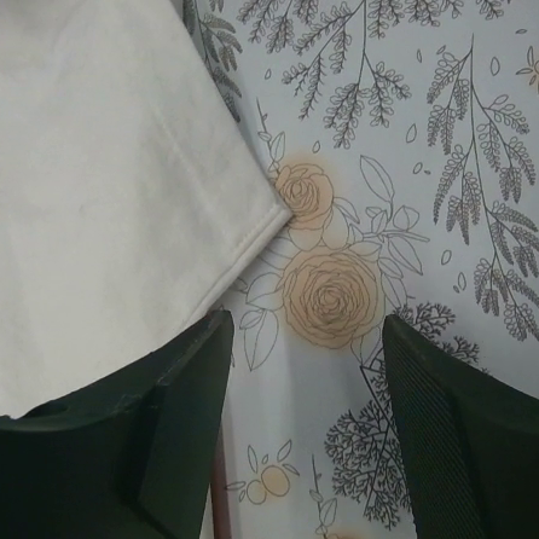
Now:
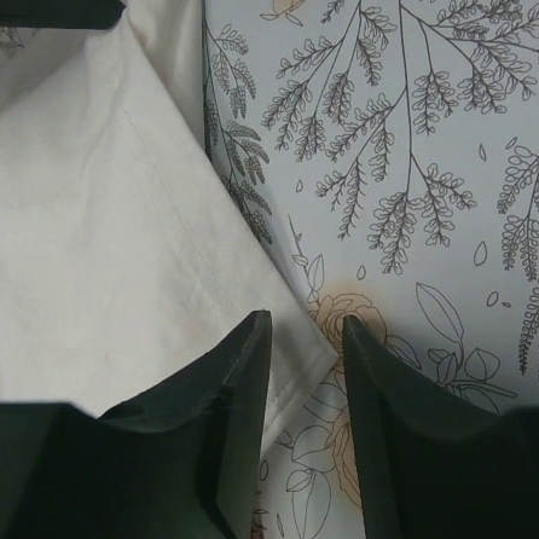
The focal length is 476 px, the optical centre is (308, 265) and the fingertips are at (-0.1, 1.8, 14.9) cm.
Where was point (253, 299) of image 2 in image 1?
[223, 164]
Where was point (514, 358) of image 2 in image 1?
[430, 212]
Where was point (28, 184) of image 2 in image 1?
out of view
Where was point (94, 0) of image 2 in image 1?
out of view
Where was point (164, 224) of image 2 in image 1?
[148, 90]
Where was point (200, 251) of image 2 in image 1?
[179, 117]
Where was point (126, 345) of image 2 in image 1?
[103, 197]
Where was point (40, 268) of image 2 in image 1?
[5, 133]
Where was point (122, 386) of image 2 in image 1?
[98, 233]
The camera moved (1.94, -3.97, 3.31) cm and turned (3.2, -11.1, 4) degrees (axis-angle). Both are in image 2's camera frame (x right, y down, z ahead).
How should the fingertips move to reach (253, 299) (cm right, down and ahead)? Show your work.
Match in image 1: (223, 164)
Lens distortion: small
Without the rotation = (223, 164) rotated by (-3.2, 11.1, -4) degrees = (311, 196)
Parallax in y = 196 - 299 = -103 px
Pixels from centre = 196 - 265 = -69 px
Depth = (focal length · move down - pixels from centre · move ahead) / parallax = (476 · (-3.97) - (-69) · 3.31) / (-103) = (-1889.72 - (-228.39)) / (-103) = -1661.33 / (-103) = 16.1 cm
Right of the camera = (x - centre x) · depth / focal length = (253 - 308) · 16.1 / 476 = -1.9 cm
Down from the camera = (y - centre y) · depth / focal length = (299 - 265) · 16.1 / 476 = 1.2 cm
From the fingertips = (right, down, depth) - fingertips = (-1.9, 1.2, 16.1) - (-0.1, 1.8, 14.9) = (-1.8, -0.6, 1.2) cm
Would closing now pinch that exact spot? maybe
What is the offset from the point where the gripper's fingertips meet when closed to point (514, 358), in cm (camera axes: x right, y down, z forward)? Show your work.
Match in image 1: (430, 212)
Lens distortion: small
Without the rotation = (430, 212) rotated by (-3.2, 11.1, -4) degrees = (530, 224)
Parallax in y = 224 - 358 = -134 px
Pixels from centre = 224 - 265 = -41 px
Depth = (focal length · move down - pixels from centre · move ahead) / parallax = (476 · (-3.97) - (-41) · 3.31) / (-134) = (-1889.72 - (-135.71)) / (-134) = -1754.01 / (-134) = 13.1 cm
Right of the camera = (x - centre x) · depth / focal length = (514 - 308) · 13.1 / 476 = 5.7 cm
Down from the camera = (y - centre y) · depth / focal length = (358 - 265) · 13.1 / 476 = 2.6 cm
From the fingertips = (right, down, depth) - fingertips = (5.7, 2.6, 13.1) - (-0.1, 1.8, 14.9) = (5.8, 0.8, -1.8) cm
Would closing now pinch that exact spot? no
